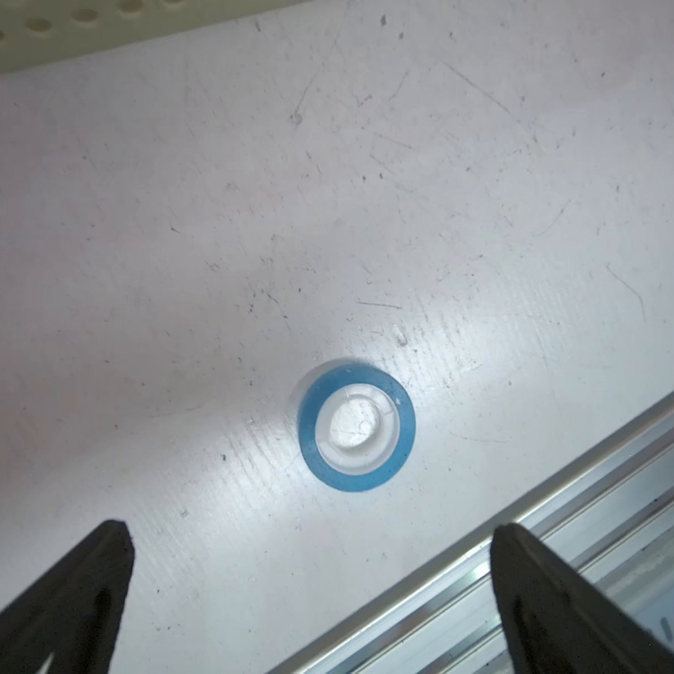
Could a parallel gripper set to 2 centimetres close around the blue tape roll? No
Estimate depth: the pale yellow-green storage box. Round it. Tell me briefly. About 12 centimetres from the camera.
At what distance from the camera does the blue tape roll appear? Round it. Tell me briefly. The camera is 17 centimetres from the blue tape roll.
